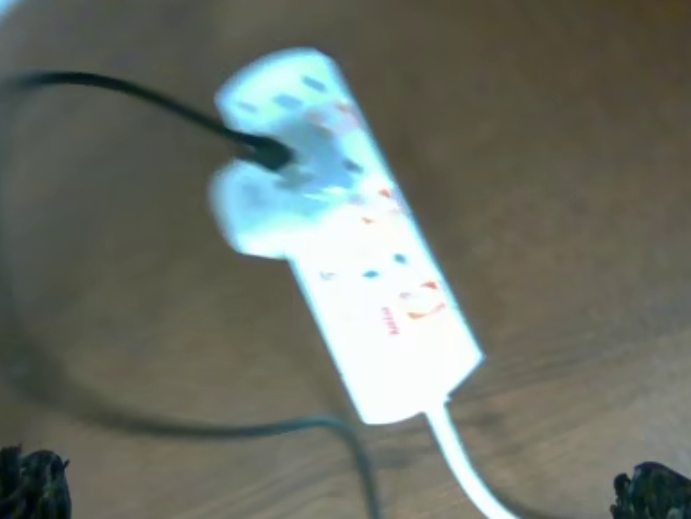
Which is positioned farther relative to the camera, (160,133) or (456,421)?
(160,133)

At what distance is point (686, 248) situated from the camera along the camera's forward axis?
0.921ft

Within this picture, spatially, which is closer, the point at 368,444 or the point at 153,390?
the point at 368,444

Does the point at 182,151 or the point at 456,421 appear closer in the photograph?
the point at 456,421

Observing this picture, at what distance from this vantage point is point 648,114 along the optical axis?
0.965 ft

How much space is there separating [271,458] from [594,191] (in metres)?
0.23

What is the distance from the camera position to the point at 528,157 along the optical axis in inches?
12.25

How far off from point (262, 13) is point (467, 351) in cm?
25.0

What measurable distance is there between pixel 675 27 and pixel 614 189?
0.09m

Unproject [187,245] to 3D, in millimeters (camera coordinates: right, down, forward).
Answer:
(-101, -9, 374)

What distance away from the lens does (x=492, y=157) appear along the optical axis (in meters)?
0.32

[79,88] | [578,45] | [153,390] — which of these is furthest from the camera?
[79,88]

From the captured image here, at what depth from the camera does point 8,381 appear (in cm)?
41.1

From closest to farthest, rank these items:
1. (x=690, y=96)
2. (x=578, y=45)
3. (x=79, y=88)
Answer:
(x=690, y=96), (x=578, y=45), (x=79, y=88)

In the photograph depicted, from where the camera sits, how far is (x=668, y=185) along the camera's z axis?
28.7 centimetres

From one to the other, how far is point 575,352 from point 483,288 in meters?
0.06

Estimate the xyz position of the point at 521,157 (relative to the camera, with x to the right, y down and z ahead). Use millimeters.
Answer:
(94, -55, 312)

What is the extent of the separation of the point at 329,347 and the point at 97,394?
0.17 meters

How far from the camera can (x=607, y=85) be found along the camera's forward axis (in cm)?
30.2

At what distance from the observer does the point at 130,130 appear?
40.2 centimetres

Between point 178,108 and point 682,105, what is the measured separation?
29.8 centimetres

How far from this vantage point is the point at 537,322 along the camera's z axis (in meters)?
0.30

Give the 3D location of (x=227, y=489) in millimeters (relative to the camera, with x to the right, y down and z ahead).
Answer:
(-70, 137, 344)
